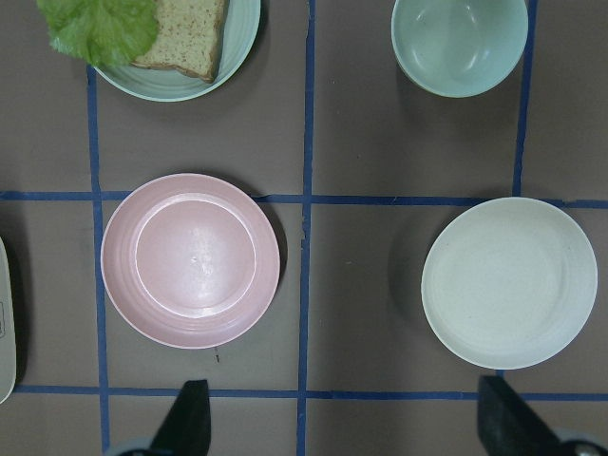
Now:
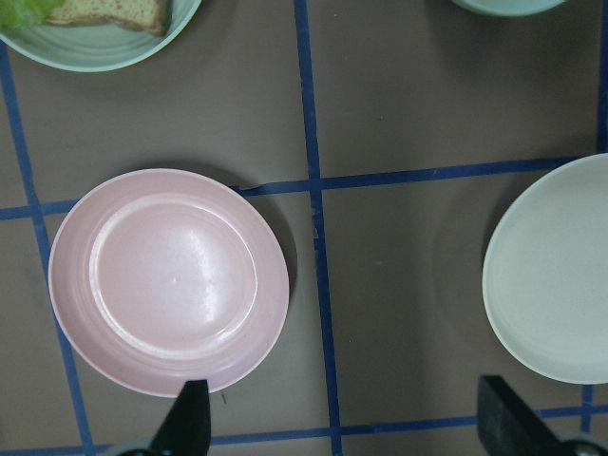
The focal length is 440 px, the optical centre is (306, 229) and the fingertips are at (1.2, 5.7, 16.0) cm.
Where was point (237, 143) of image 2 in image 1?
[253, 163]
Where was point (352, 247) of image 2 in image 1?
[329, 249]
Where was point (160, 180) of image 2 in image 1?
[194, 182]
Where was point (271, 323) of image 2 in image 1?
[262, 299]
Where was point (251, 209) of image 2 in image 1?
[259, 211]
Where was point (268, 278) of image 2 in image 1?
[264, 265]
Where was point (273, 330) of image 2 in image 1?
[263, 304]
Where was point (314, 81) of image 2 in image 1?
[314, 125]
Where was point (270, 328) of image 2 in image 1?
[261, 303]
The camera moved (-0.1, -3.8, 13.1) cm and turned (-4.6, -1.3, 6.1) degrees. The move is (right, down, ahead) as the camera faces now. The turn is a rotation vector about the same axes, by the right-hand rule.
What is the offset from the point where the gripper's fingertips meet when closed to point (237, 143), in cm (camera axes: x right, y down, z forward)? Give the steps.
Same point in image 1: (253, 163)
Lens distortion: small
Corrected for the turn = (253, 163) rotated by (4.6, 1.3, -6.1) degrees = (254, 132)
Disparity in x = 254 - 237 = 17 px
Pixels from centre = 254 - 306 = -52 px
Depth = (focal length * move right - pixels from centre * move ahead) / disparity = (440 * (-0.1) - (-52) * 13.1) / 17 = (-44 - (-681.2)) / 17 = 637.2 / 17 = 37.5 cm
Right of the camera = (x - centre x) * depth / focal length = (237 - 306) * 37.5 / 440 = -5.9 cm
Down from the camera = (y - centre y) * depth / focal length = (143 - 229) * 37.5 / 440 = -7.3 cm
Offset = (right, down, depth) - fingertips = (-5.9, -7.3, 37.5) - (1.2, 5.7, 16.0) = (-7.1, -13.0, 21.5) cm
Between the fingers? no
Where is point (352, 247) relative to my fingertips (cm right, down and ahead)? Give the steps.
Same point in image 1: (329, 249)
Lens distortion: small
Corrected for the turn = (329, 249) rotated by (4.6, 1.3, -6.1) degrees = (339, 211)
Disparity in y = 211 - 247 = -36 px
Pixels from centre = 211 - 229 = -18 px
Depth = (focal length * move down - pixels from centre * move ahead) / disparity = (440 * (-3.8) - (-18) * 13.1) / (-36) = (-1672 - (-235.8)) / (-36) = -1436.2 / (-36) = 39.9 cm
Right of the camera = (x - centre x) * depth / focal length = (352 - 306) * 39.9 / 440 = 4.2 cm
Down from the camera = (y - centre y) * depth / focal length = (247 - 229) * 39.9 / 440 = 1.6 cm
Offset = (right, down, depth) - fingertips = (4.2, 1.6, 39.9) - (1.2, 5.7, 16.0) = (3.0, -4.1, 23.9) cm
Between the fingers? no
